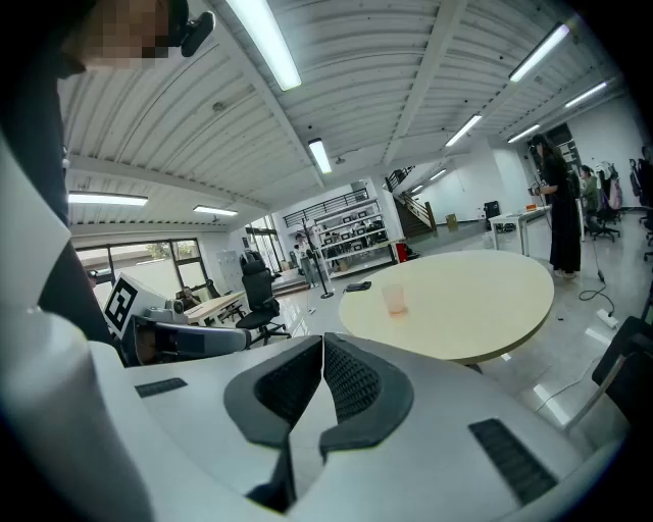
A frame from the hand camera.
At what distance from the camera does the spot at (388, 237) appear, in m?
4.121 metres

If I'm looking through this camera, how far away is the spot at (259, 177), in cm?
296.9 centimetres

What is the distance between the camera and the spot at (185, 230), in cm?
323.0 centimetres

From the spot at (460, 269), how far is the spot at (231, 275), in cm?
515.2 centimetres

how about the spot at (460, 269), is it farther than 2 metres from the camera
no

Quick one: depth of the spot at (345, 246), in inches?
168.4 inches

